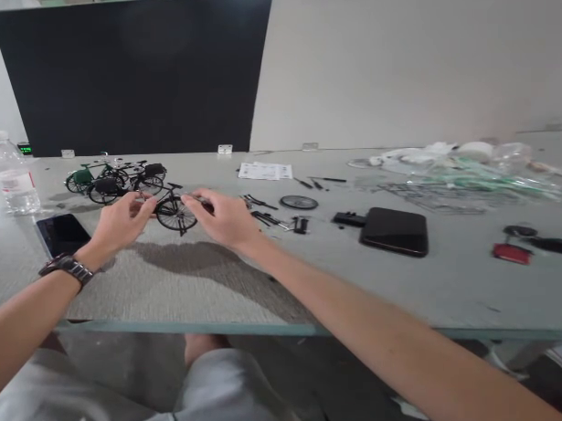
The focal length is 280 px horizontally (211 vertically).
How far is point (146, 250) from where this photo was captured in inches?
16.37

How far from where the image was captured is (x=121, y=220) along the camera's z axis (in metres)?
0.354

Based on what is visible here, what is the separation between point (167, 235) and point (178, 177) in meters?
0.312

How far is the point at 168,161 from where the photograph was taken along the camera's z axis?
2.809ft

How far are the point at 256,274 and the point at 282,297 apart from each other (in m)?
0.048

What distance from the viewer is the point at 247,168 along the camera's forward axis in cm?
86.8

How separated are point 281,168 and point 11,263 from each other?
75.0 cm

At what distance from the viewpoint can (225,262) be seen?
0.437 metres

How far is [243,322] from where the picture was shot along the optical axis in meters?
0.348

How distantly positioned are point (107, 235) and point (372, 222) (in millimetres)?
458

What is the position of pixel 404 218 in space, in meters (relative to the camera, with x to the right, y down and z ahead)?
(0.190, 0.013, 0.660)

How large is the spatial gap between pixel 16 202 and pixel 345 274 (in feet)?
1.849

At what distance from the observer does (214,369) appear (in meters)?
0.573

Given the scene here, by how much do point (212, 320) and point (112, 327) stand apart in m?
0.112

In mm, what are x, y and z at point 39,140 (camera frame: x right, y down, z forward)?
(-775, -317, 737)

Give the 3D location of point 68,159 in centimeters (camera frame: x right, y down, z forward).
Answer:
(-68.7, -23.0, 80.0)

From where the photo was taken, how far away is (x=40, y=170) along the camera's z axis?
0.655 metres

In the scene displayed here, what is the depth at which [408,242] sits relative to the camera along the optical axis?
591 millimetres
